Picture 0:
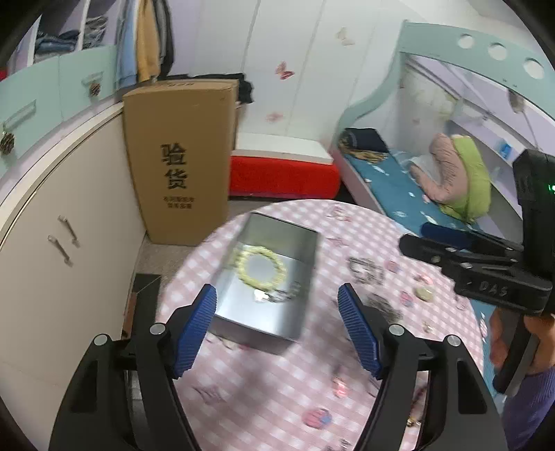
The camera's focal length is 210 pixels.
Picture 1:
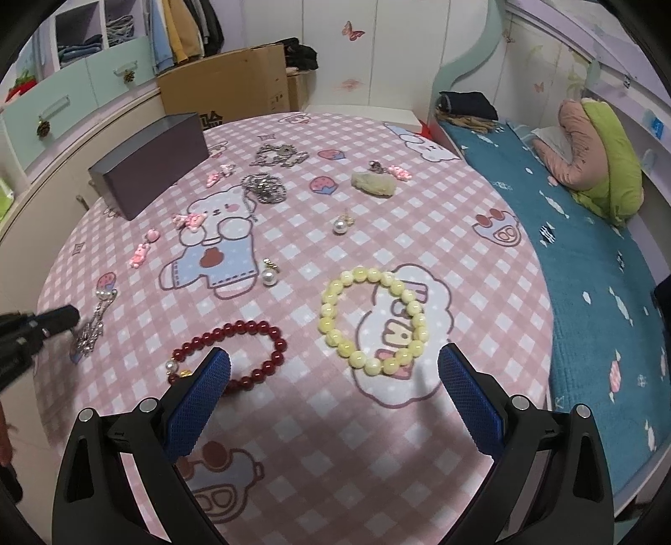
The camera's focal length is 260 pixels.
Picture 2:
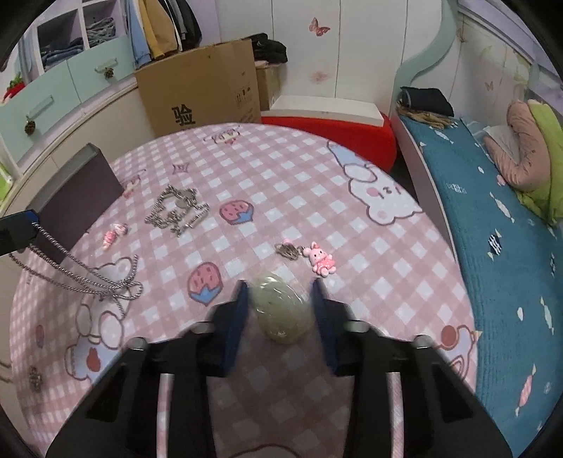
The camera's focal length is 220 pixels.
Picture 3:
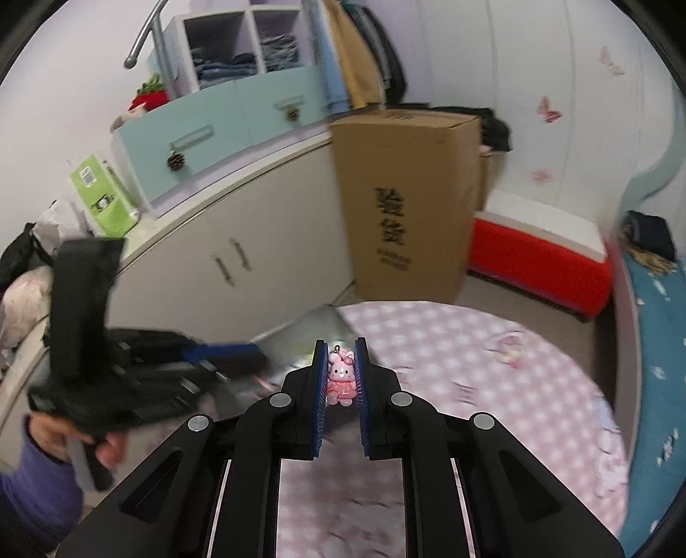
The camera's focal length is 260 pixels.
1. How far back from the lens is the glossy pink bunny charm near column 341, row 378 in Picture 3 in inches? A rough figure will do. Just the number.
5
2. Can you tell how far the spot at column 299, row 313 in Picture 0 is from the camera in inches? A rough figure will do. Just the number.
9
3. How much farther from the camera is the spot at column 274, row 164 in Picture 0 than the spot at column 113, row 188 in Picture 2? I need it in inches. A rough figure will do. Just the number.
41
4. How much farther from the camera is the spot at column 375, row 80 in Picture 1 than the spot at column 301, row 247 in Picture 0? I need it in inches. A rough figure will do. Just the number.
35
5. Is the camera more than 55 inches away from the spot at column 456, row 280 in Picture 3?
no
